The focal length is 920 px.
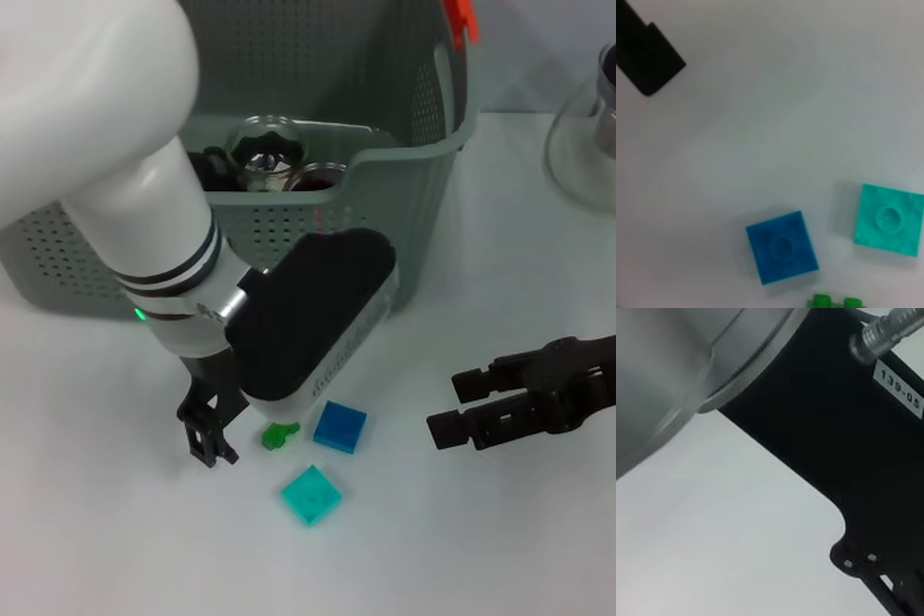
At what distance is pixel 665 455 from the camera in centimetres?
64.3

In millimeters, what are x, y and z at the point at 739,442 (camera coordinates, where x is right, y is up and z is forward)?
(-19, 13, 589)

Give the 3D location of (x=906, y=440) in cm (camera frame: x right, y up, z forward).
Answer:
(3.9, 0.6, 25.8)

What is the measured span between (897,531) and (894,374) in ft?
0.181

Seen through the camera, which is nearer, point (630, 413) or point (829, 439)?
point (630, 413)

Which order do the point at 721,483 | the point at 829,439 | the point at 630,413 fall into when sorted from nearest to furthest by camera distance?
the point at 630,413 → the point at 829,439 → the point at 721,483

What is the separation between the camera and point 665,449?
0.648 m

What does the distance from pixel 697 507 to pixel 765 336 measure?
35.6 centimetres

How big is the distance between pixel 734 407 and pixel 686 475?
1.197 ft

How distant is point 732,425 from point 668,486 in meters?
0.058

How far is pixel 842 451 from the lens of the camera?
0.262 meters

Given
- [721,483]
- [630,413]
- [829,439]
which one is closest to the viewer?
[630,413]

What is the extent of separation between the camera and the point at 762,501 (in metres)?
0.531

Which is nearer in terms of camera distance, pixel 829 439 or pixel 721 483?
pixel 829 439

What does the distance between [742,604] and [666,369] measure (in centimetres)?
30.6

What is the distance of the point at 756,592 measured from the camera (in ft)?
1.589

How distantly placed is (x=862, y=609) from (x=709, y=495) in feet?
0.579

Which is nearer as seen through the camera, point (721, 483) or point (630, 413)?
point (630, 413)

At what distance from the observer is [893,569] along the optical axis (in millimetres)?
300

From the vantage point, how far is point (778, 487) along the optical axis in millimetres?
528

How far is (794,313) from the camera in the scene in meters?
0.228

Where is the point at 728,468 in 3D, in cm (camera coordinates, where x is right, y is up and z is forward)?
(-2.5, -0.4, 57.8)

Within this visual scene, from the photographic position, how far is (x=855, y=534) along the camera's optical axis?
11.38 inches
